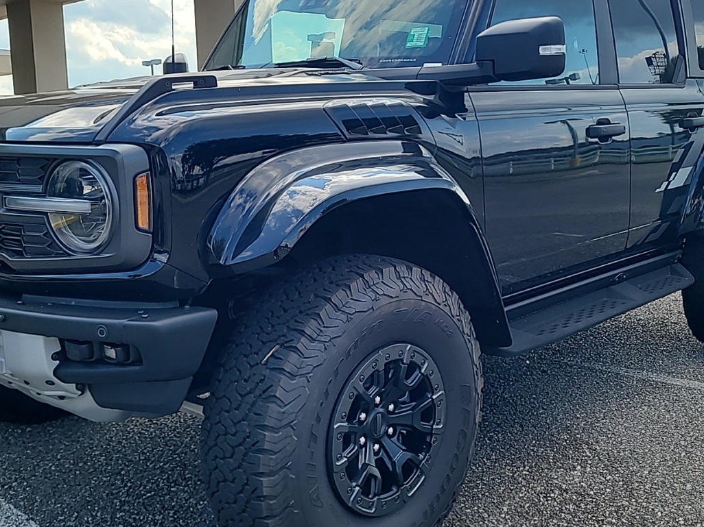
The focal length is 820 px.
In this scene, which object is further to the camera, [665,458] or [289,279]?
[665,458]

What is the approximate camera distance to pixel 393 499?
2311mm

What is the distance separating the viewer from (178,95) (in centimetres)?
215

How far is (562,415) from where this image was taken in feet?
11.6

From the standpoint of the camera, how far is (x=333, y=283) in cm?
222

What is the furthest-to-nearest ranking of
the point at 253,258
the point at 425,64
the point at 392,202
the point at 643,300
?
the point at 643,300, the point at 425,64, the point at 392,202, the point at 253,258

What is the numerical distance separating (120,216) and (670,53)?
3.10 meters

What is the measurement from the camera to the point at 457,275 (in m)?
2.72

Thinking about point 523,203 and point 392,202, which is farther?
point 523,203

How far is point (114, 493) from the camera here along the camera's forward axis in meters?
2.85

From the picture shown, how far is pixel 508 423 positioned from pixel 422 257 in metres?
1.09

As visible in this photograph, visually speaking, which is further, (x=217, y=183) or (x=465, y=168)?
(x=465, y=168)

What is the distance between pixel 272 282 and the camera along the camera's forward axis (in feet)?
7.85

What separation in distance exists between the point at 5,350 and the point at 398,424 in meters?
1.08

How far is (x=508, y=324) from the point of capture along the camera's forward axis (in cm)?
291

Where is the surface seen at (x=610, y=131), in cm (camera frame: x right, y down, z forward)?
(107, -55, 337)

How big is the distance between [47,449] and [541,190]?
2.17 metres

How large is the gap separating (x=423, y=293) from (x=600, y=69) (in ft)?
5.62

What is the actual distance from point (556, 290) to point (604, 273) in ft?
1.39

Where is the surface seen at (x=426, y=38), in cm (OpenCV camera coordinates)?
(27, -82, 292)

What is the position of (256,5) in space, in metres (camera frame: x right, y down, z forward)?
(-0.44, -1.21, 3.76)

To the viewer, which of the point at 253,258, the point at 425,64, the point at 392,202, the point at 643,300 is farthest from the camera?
the point at 643,300

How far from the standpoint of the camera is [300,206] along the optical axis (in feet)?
6.80
